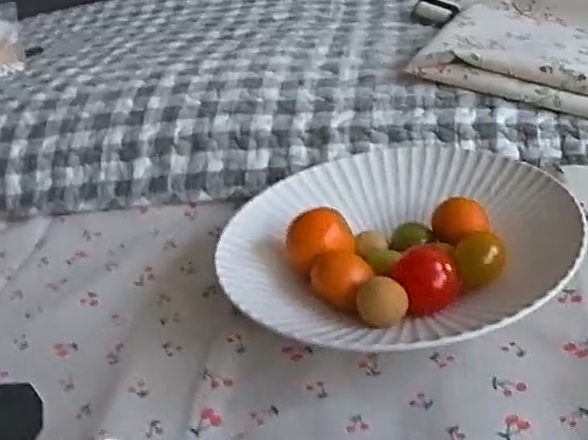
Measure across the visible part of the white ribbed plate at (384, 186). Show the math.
Physical span ≈ 21.2 cm
Edge pixels: (219, 282), (583, 216)
Span in the image = √((583 - 219)² + (282 - 216)²) = 370 px
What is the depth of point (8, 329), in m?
0.467
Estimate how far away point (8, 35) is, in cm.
75.0
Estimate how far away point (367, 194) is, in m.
0.510
